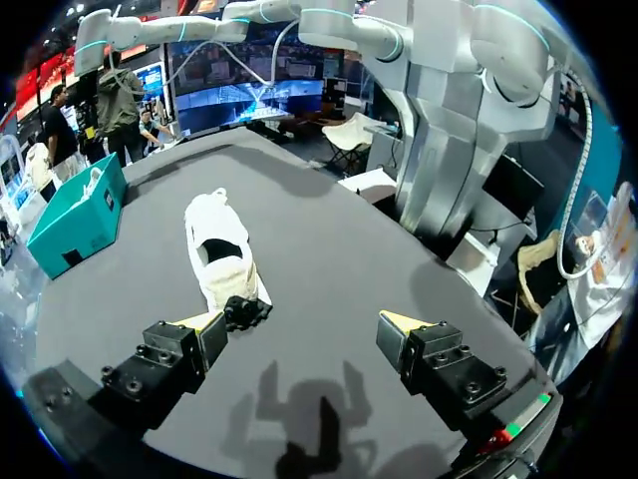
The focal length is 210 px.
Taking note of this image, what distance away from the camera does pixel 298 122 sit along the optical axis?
3550mm

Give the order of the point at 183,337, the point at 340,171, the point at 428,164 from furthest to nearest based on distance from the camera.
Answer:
1. the point at 340,171
2. the point at 428,164
3. the point at 183,337

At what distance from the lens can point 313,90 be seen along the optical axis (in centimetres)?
239.5

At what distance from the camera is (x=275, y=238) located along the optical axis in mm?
398

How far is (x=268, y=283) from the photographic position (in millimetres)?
323

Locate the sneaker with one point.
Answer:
(221, 254)

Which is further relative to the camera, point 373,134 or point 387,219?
point 373,134

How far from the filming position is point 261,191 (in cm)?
51.3

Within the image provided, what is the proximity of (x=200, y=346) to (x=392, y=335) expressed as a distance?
0.293 ft

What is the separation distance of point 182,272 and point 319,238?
26.4 centimetres

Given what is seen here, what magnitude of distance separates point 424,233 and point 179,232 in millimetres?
787

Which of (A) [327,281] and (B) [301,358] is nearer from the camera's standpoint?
(B) [301,358]

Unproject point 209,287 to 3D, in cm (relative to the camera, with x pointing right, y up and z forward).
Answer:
(-10.9, -5.2, 20.1)

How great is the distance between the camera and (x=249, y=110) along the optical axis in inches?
83.18

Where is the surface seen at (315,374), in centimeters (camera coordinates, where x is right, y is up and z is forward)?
(0.4, -17.1, 22.7)

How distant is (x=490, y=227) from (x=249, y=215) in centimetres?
105.8

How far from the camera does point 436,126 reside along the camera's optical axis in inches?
18.48

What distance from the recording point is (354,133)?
195.7 cm
